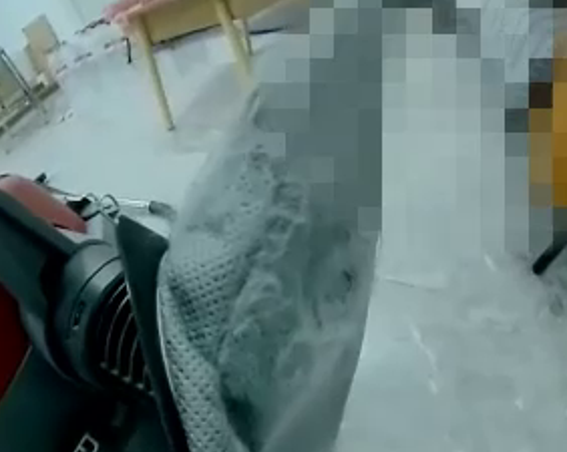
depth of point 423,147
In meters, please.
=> 0.802 metres
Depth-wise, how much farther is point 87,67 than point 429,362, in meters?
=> 2.855 metres
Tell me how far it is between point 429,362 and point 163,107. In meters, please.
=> 1.186 metres
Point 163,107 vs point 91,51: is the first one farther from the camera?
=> No
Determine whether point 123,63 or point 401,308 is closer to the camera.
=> Point 401,308
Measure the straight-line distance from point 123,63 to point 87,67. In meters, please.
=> 0.947 metres
